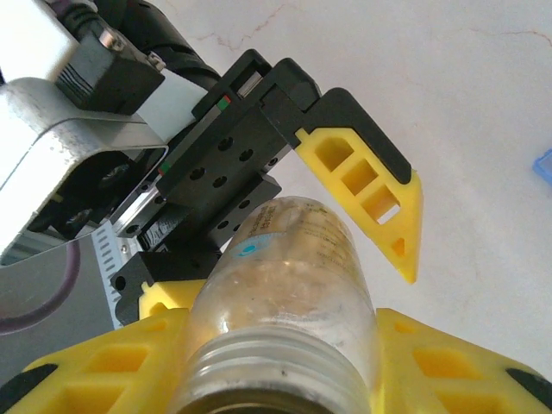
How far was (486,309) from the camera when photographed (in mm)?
284

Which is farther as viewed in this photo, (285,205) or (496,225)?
(496,225)

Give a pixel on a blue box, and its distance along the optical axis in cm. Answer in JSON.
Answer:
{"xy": [544, 164], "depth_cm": 27.0}

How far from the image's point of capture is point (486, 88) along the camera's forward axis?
315 mm

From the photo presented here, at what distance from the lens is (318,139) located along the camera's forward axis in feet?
0.368

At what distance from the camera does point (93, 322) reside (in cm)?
45.4

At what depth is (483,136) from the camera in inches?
12.16

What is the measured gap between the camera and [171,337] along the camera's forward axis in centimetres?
7.5

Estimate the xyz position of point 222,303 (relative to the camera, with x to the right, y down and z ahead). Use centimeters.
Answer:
(-1.2, 2.1, 7.6)

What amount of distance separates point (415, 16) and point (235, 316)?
393mm

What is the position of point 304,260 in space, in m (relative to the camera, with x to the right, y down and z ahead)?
(0.008, 0.013, 0.084)

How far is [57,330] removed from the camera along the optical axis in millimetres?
476

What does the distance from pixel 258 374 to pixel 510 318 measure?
300mm

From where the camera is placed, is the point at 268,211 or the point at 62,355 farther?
the point at 268,211

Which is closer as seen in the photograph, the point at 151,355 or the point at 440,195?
the point at 151,355

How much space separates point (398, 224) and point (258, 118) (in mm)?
62

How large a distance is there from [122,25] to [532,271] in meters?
0.342

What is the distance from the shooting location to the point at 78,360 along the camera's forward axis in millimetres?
66
